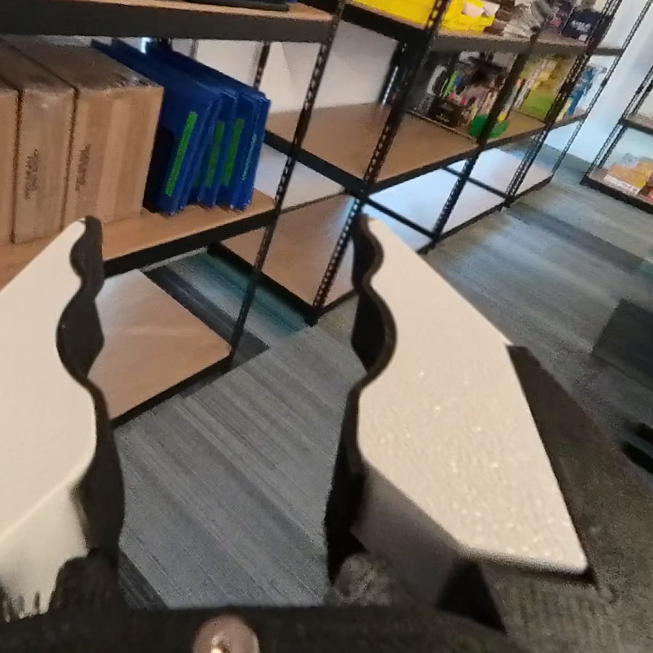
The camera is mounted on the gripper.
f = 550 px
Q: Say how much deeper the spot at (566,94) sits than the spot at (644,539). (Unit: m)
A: approx. 3.76 m
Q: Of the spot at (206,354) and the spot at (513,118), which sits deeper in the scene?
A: the spot at (513,118)
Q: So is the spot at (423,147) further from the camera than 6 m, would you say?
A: no
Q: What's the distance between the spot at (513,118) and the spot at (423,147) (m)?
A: approx. 1.49 m
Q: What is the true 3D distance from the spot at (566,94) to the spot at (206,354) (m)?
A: approx. 3.24 m
